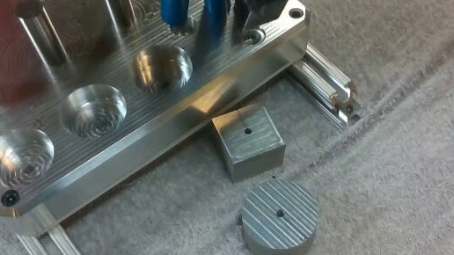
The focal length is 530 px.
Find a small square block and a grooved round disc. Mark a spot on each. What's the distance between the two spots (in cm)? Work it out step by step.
Small square block: pixel (247, 142), depth ≈ 36.4 cm
Grooved round disc: pixel (280, 217), depth ≈ 34.0 cm
Difference across the image ≈ 5.4 cm
Depth difference = 36.4 - 34.0 = 2.4 cm
Distance = √(difference across the image² + depth difference²) = √(5.4² + 2.4²) = 5.9 cm
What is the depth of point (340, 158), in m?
0.392
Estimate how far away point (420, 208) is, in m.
0.375
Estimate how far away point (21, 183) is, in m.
0.317
